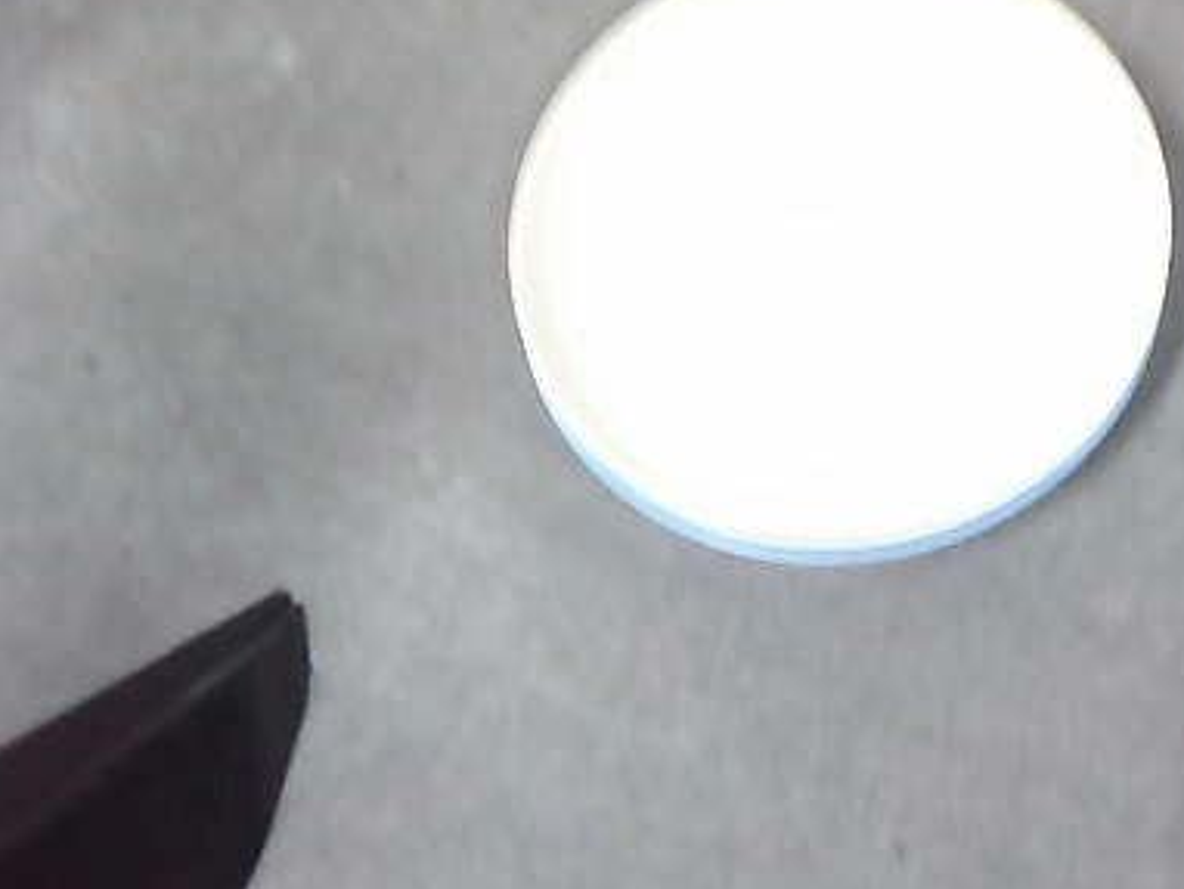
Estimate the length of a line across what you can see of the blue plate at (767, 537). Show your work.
Physical size ≈ 21.2 cm
Edge pixels: (506, 265), (1172, 233)
Apparent size = √((1172 − 506)² + (265 − 233)²) = 667 px
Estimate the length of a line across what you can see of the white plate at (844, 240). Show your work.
Physical size ≈ 21.3 cm
Edge pixels: (506, 249), (1173, 249)
Apparent size = 1173 − 506 = 667 px
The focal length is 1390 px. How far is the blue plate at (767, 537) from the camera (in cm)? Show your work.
Distance from the camera = focal length × physical size / apparent size = 1390 × 21.2 / 667 = 44.2 cm
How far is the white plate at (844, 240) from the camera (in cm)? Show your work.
Distance from the camera = focal length × physical size / apparent size = 1390 × 21.3 / 667 = 44.4 cm
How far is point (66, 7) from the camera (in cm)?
55.8
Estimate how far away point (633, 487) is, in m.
0.416
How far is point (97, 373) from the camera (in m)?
0.479
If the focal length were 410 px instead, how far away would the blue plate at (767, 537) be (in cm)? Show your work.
Distance from the camera = focal length × physical size / apparent size = 410 × 21.2 / 667 = 13.0 cm
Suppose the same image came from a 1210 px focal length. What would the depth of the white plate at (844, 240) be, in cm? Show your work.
Distance from the camera = focal length × physical size / apparent size = 1210 × 21.3 / 667 = 38.6 cm
